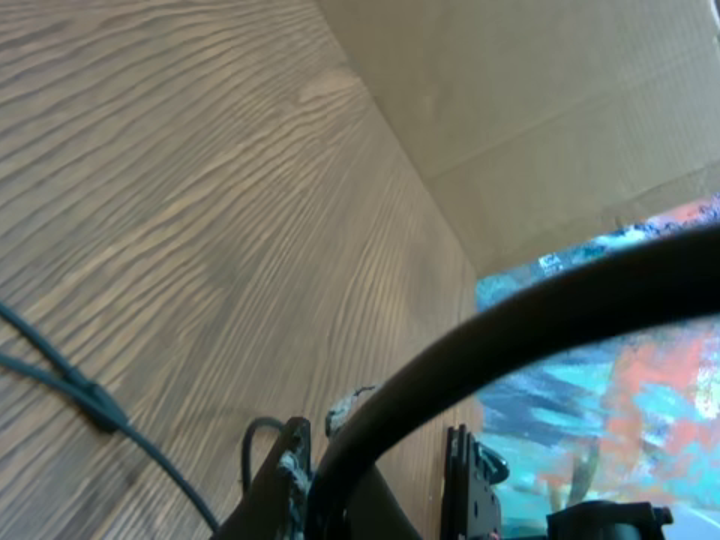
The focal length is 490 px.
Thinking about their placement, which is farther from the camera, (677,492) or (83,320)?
(677,492)

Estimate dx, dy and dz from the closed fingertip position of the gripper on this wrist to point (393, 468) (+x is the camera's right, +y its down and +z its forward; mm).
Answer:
(35, 134, 319)

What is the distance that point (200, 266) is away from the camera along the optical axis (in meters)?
0.308

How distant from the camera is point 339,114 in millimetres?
617

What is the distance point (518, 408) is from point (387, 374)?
2.314 feet

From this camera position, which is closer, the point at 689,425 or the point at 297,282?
the point at 297,282

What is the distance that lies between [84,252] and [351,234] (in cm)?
30.7

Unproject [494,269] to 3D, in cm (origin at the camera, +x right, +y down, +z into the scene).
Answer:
(23.7, -0.1, 88.5)

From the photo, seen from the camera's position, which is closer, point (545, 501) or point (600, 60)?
point (600, 60)

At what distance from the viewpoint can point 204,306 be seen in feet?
0.978

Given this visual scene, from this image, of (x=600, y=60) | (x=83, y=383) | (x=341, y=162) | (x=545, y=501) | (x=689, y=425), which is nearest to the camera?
(x=83, y=383)

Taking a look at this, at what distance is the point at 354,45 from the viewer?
0.733 metres

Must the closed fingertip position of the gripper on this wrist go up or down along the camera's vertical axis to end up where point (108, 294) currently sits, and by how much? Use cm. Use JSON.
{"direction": "up", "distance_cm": 2.1}

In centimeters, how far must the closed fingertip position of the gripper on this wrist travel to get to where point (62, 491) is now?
16.2

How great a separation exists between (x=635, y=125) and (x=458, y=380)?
79.0 centimetres

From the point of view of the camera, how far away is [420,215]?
0.738 meters

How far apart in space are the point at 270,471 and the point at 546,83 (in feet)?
2.490

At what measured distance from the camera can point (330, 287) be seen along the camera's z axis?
438mm

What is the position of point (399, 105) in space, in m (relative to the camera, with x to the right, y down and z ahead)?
(0.061, -0.257, 0.768)

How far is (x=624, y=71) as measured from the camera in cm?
68.3

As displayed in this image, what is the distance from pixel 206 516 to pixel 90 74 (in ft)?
0.874

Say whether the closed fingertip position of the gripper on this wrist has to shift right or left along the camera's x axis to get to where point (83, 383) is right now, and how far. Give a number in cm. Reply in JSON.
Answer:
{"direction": "left", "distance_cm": 11.9}

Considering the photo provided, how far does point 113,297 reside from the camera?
0.804ft

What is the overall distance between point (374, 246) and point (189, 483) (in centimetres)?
35.4

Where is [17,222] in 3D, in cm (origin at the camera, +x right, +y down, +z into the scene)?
(-16.0, -2.2, 21.6)

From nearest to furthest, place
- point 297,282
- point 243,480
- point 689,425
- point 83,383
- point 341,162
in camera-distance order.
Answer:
1. point 83,383
2. point 243,480
3. point 297,282
4. point 341,162
5. point 689,425

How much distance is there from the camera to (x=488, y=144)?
2.539 ft
